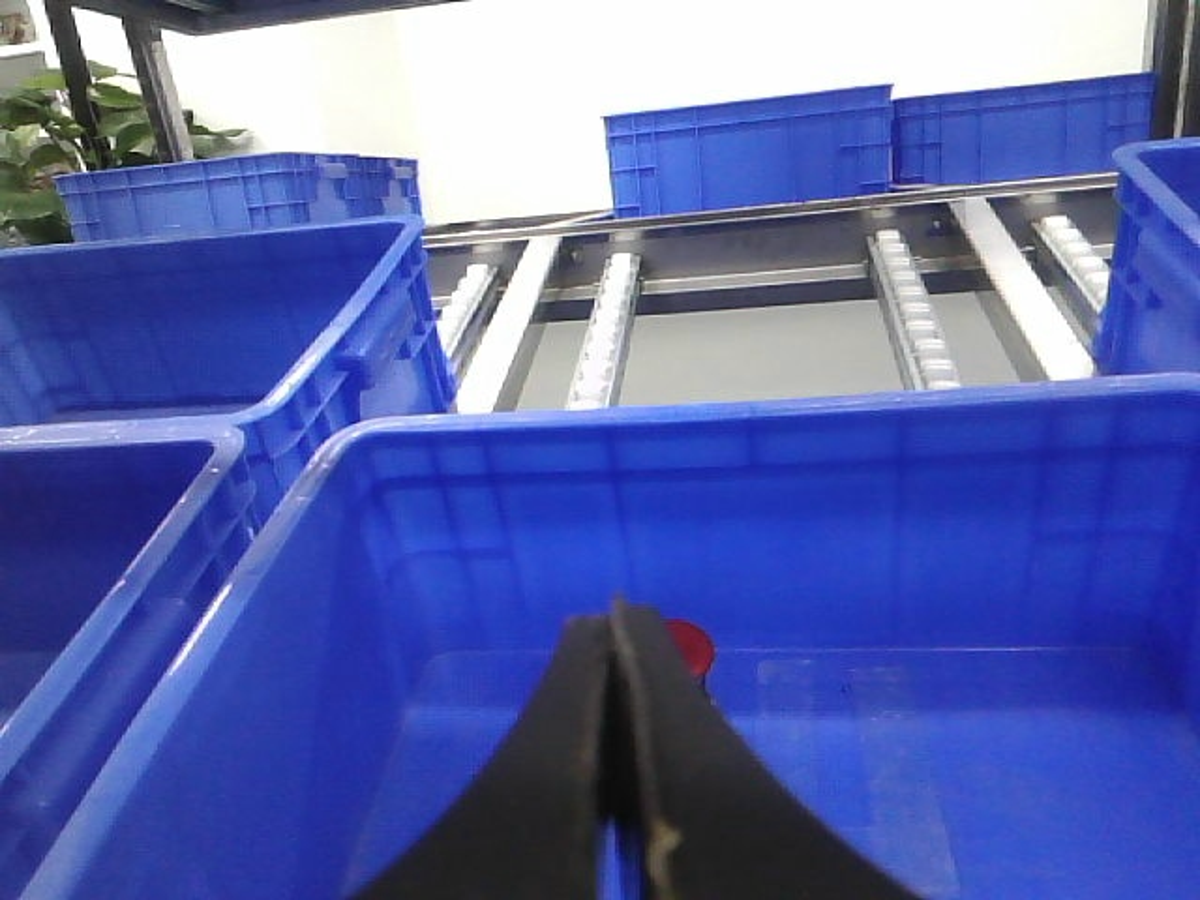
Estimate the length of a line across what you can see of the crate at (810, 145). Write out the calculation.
Physical size ≈ 39.4 cm
Edge pixels: (610, 168), (889, 137)
Size in pixels = √((889 − 610)² + (168 − 137)²) = 281 px
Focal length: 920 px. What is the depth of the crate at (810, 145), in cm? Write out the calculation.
Distance = focal length × physical size ÷ size in pixels = 920 × 39.4 ÷ 281 = 129.0 cm
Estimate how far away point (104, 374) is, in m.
0.874
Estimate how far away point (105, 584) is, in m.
0.558
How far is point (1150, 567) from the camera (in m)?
0.448
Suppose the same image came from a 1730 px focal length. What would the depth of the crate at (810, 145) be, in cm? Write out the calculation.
Distance = focal length × physical size ÷ size in pixels = 1730 × 39.4 ÷ 281 = 242.6 cm
